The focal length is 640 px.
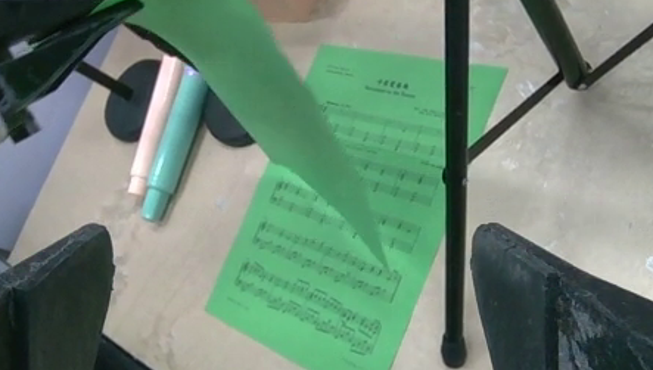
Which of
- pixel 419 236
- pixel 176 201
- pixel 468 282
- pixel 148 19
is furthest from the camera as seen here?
pixel 176 201

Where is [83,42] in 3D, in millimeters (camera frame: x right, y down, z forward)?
(-127, -75, 327)

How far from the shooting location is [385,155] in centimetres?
57.6

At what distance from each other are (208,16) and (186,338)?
37.6 cm

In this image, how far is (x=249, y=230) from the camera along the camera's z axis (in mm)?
633

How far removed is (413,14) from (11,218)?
0.624m

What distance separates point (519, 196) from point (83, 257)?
1.381 feet

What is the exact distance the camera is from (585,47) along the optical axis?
1.668 ft

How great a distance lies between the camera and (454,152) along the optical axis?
380 millimetres

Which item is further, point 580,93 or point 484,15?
point 484,15

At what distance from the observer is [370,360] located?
0.519 m

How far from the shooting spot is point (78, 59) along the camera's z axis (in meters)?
0.337

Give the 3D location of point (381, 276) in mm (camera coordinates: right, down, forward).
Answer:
(44, 76, 539)

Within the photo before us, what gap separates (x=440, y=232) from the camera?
1.719 ft

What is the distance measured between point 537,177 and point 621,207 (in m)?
0.064

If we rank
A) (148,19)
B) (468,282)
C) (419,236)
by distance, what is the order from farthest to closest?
(419,236), (468,282), (148,19)

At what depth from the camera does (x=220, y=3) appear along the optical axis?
0.349 meters

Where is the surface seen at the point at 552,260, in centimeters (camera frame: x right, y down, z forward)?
(4.0, 1.3, 11.7)

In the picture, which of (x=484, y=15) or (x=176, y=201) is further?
(x=176, y=201)

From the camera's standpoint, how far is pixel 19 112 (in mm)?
300

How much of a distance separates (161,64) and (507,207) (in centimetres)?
47.2

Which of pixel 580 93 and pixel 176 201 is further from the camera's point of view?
pixel 176 201

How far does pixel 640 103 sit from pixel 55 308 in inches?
18.14
